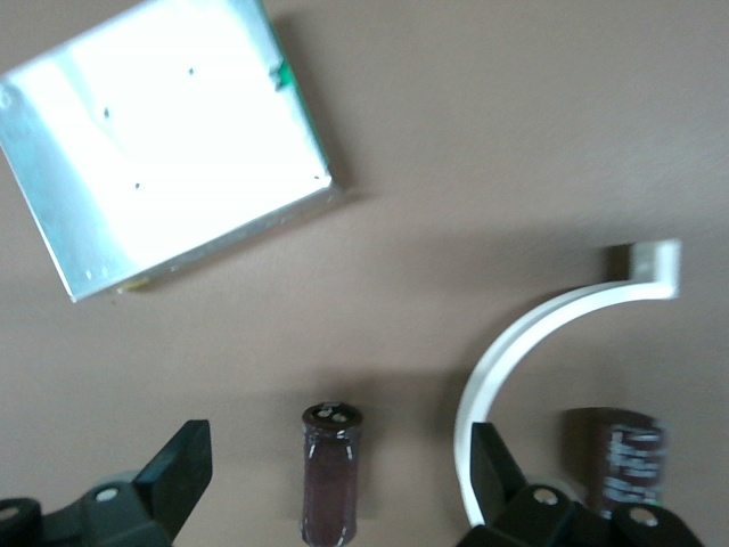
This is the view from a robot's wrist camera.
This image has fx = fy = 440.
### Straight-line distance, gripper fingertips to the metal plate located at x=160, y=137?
It's 14.6 centimetres.

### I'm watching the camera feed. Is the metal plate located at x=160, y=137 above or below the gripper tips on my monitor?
In the 2D image, the metal plate located at x=160, y=137 is above the gripper tips.

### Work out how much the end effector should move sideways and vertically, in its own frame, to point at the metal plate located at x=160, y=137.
It's 7.8 centimetres to the left and 12.0 centimetres up.

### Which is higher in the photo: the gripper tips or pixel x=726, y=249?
Pixel x=726, y=249 is higher in the photo.

